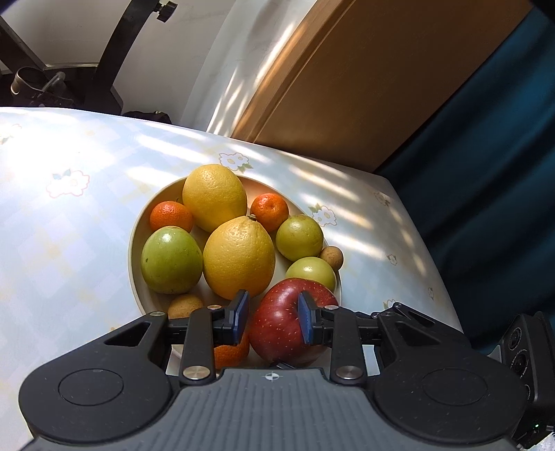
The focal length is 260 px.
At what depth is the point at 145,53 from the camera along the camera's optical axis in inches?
24.95

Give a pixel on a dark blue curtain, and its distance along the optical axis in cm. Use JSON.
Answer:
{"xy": [485, 173], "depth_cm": 40.1}

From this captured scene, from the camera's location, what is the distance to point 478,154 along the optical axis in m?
0.405

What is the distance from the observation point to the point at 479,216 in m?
0.421

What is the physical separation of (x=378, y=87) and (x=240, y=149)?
0.813 feet

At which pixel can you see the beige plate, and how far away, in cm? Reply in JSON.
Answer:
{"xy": [135, 243], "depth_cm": 17.1}

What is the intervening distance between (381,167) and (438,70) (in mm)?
278

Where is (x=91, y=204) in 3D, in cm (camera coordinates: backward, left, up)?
(-18.9, 16.2, 2.7)

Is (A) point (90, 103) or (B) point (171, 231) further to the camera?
(A) point (90, 103)

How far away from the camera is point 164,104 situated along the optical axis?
84.2 centimetres

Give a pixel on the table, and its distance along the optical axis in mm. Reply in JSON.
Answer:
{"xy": [69, 243], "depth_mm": 163}

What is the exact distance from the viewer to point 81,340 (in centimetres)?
13.4

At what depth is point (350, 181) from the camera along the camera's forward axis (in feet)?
1.461

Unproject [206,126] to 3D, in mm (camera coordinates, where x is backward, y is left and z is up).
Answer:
(-626, 175, 286)

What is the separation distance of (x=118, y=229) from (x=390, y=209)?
1.502 feet

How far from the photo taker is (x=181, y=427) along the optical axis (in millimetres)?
41

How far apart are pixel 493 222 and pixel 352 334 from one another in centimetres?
53.8

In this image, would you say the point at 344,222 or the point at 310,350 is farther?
the point at 344,222

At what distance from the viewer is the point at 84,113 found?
0.236 metres

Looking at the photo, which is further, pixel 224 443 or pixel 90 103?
pixel 90 103

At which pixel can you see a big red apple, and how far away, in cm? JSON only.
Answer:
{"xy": [284, 323], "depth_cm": 15.5}
